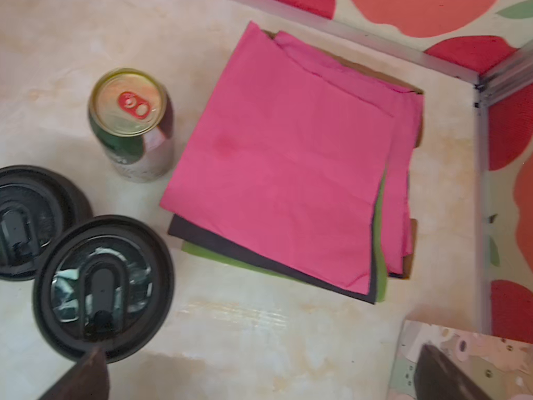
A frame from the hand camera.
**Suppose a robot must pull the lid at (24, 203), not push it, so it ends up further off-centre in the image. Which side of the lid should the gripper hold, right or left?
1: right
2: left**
2

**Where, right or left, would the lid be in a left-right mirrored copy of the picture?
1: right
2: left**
1

